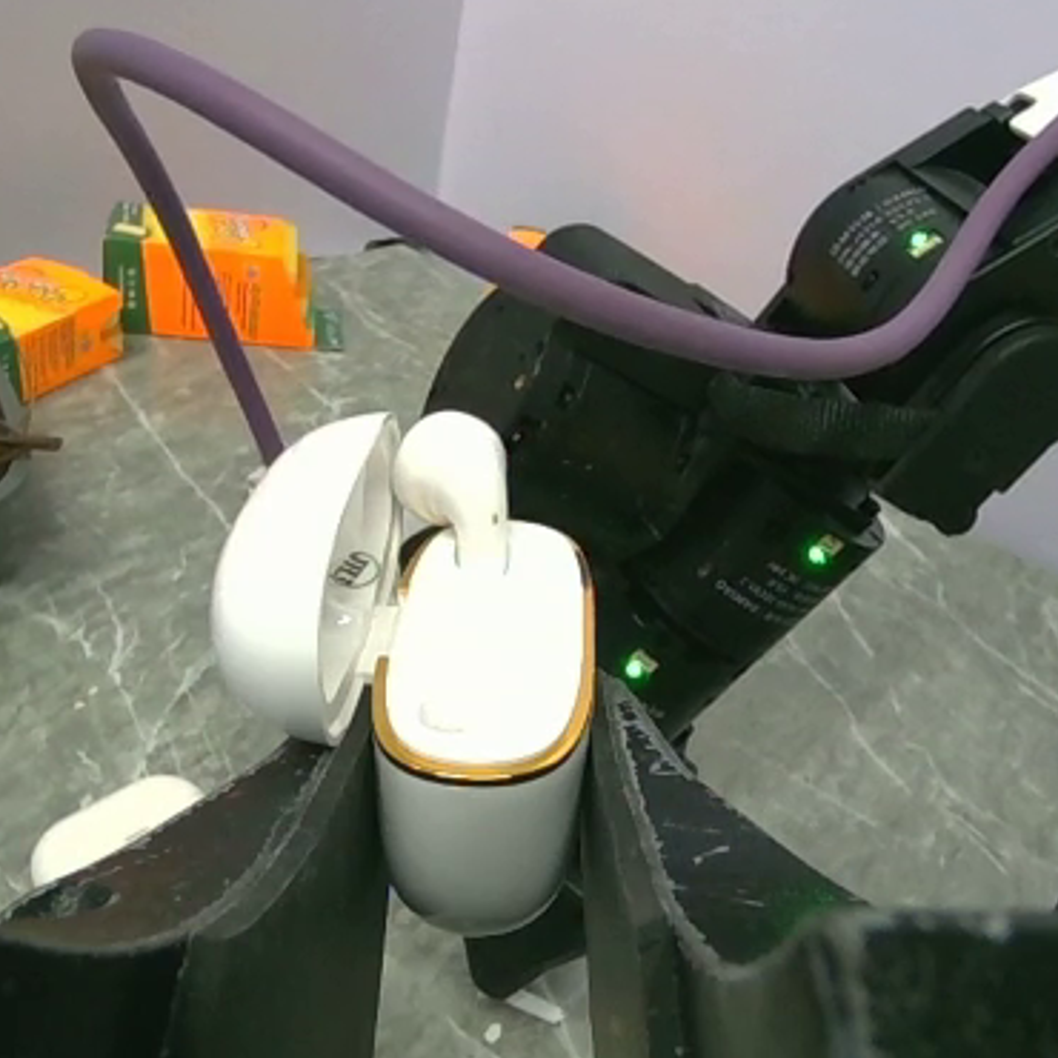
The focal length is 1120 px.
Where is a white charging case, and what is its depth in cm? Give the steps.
Position in the image: (473, 659)
Edges: (275, 462), (574, 827)
Span in the image = sqrt((574 - 275)^2 + (827 - 462)^2) = 472 px
Actual span ≈ 5.0 cm
Distance from the camera = focal length * actual span / span in the image = 1120 * 5.0 / 472 = 11.9 cm
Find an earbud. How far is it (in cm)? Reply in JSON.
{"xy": [453, 458], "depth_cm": 13.8}
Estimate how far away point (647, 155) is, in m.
0.864
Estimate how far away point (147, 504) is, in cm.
60.6
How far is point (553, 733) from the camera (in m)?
0.109
